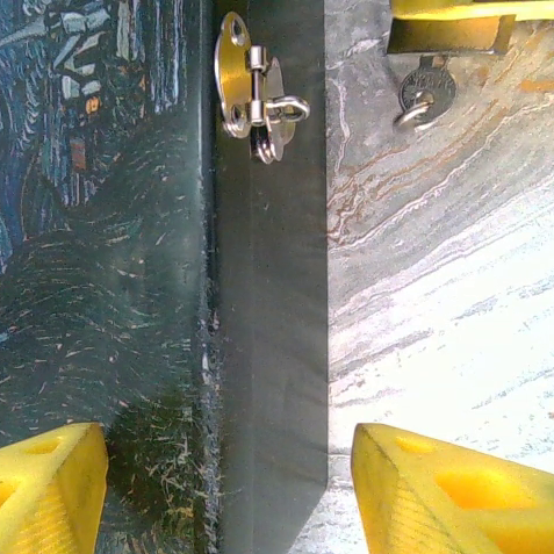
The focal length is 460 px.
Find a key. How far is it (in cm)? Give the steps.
Position in the image: (427, 92)
Edge pixels: (399, 89), (454, 97)
Size in pixels = √((454 - 399)² + (97 - 89)²) = 56 px
Real size ≈ 1.6 cm
Distance from the camera = focal length × real size / size in pixels = 460 × 1.6 / 56 = 13.1 cm
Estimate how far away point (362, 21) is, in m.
0.146
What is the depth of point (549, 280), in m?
0.125
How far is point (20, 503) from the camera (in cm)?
6.3
